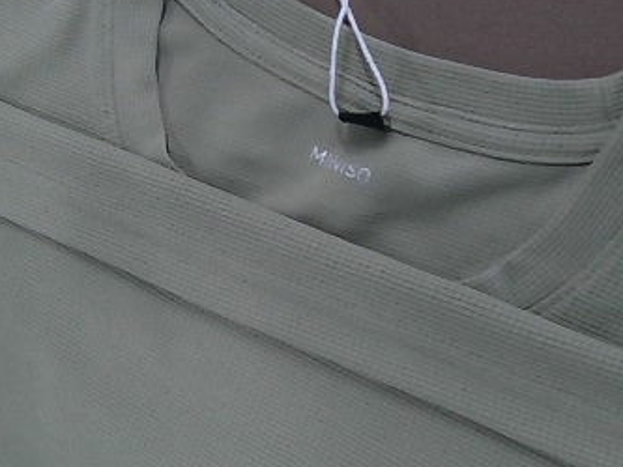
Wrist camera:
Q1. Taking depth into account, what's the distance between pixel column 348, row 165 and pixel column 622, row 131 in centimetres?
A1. 8.7 cm

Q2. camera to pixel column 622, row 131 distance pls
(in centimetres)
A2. 27.3 cm

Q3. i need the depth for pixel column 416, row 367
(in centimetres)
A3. 29.4 cm

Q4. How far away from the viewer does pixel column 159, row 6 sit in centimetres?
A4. 31.5 cm

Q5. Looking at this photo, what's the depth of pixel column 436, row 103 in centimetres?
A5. 29.1 cm

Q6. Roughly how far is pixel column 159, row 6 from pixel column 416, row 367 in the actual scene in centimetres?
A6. 15.8 cm

